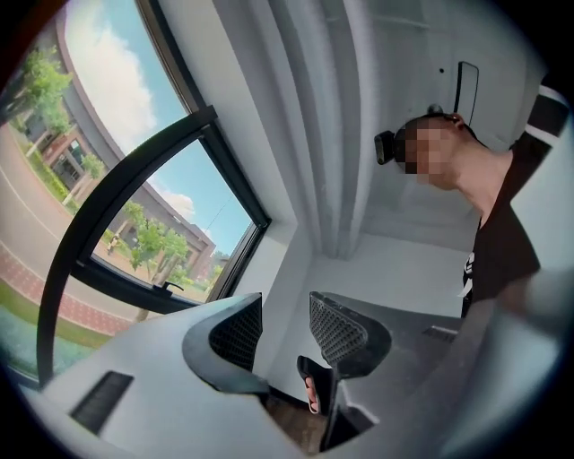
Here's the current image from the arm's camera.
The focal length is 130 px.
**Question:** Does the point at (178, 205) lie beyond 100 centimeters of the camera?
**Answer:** no

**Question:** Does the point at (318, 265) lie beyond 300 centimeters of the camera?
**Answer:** no

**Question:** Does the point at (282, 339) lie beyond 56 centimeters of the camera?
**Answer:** yes

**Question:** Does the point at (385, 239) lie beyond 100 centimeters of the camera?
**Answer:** yes

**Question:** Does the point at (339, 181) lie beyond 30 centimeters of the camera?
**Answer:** yes

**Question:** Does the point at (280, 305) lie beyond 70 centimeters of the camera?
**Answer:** yes

